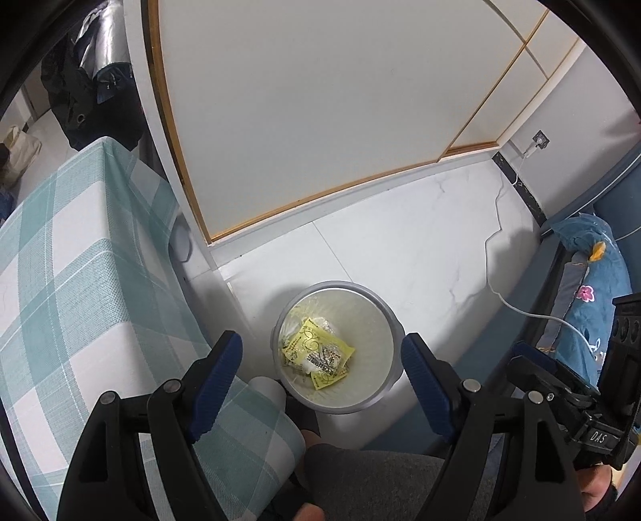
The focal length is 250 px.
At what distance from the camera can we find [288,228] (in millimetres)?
641

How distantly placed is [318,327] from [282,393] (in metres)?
0.19

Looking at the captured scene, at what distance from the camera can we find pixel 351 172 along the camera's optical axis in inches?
21.57

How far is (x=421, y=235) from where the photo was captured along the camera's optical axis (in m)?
0.75

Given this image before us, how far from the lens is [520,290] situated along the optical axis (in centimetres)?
66.5

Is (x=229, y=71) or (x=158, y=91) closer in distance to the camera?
(x=158, y=91)

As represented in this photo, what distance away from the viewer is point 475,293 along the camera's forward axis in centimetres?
71.6

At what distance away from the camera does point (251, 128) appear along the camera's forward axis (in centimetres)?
28.2

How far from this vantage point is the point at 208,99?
0.666 ft

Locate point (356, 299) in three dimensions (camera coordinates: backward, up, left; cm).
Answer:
(-41.2, -4.3, -6.3)

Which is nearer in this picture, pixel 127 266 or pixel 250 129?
pixel 127 266

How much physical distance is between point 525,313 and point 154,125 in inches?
32.47

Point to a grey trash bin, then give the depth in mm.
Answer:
[337, 346], 537 mm

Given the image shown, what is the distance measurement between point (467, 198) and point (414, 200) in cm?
31.8

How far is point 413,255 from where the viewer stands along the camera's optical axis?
0.72 metres

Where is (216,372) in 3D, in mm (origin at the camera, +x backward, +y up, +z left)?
(-80, -36, 38)

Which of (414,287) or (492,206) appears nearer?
(414,287)

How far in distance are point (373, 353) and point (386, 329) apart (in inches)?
2.98
